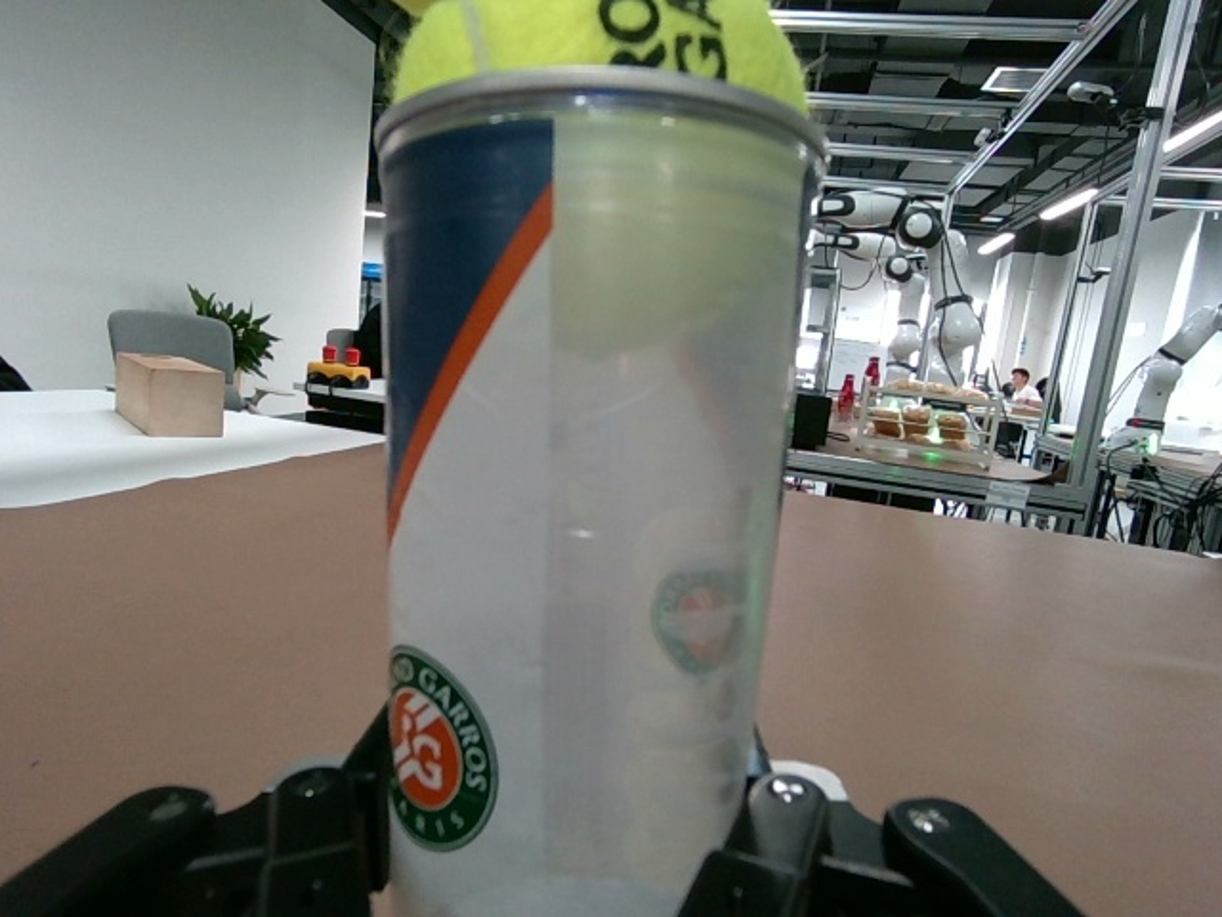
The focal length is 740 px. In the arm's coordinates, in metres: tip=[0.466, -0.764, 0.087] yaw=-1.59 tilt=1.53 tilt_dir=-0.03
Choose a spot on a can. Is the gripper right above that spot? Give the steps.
Can: pixel (592, 497)
Going straight down, the gripper lands: below the picture
Gap right in the picture: about 0.000 m
Gap up in the picture: about -0.060 m, ignoring height (the point only appears above the landing spot because of the viewpoint)
Picture right, in the arm's axes = (cos(yaw), sin(yaw)) = (cos(-1.59), sin(-1.59)) = (-0.019, -1.000)
Picture up, in the arm's axes = (-sin(yaw), cos(yaw)) = (1.000, -0.019)
Move = gap right * picture right + gap up * picture up = 0.000 * (-0.019, -1.000) + (-0.060) * (1.000, -0.019) = (-0.060, 0.001) m
Target = tip + move = (0.466, -0.764) + (-0.060, 0.001) = (0.406, -0.763) m
Distance to move = sqrt((-0.060)^2 + 0.001^2) = 0.060 m
Lined up (within 0.02 m)? 0.060 >= 0.02, so no
